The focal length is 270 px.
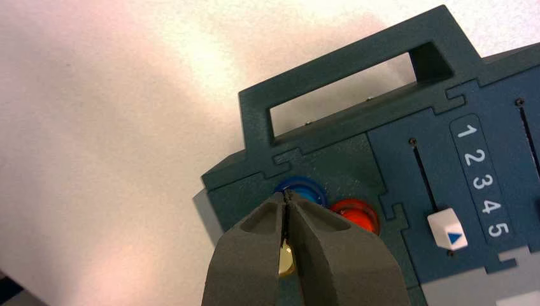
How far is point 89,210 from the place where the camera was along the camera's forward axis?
274mm

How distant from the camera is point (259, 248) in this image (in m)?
0.077

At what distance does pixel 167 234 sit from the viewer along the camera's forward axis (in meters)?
0.270

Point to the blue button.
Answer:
(304, 190)

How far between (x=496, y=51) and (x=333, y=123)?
17.3 centimetres

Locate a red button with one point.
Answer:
[356, 215]

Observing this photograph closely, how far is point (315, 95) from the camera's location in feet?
0.776

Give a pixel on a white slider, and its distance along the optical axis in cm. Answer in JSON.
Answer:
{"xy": [447, 228], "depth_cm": 14.1}

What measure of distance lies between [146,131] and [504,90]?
265mm

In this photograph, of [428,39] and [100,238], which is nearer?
[428,39]

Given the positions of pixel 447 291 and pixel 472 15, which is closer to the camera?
pixel 447 291

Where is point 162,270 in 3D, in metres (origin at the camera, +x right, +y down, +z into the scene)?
(-0.110, 0.123, 0.277)

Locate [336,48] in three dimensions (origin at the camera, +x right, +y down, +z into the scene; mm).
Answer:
(57, -87, 228)

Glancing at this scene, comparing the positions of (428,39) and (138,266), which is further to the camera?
(138,266)

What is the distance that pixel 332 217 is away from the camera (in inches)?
3.87

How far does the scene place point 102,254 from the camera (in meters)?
0.281

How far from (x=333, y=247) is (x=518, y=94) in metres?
0.141

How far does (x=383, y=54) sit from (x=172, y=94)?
18.0cm

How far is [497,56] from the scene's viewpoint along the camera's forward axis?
154mm

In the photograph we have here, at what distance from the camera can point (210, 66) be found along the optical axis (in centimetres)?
24.0
